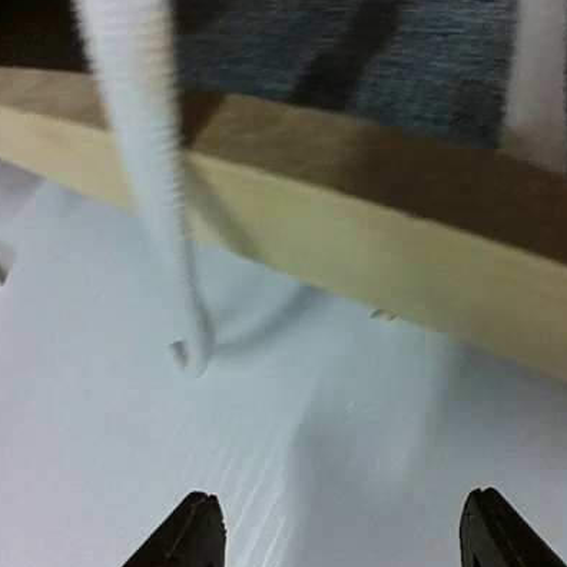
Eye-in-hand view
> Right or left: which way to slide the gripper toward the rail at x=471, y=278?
Right.
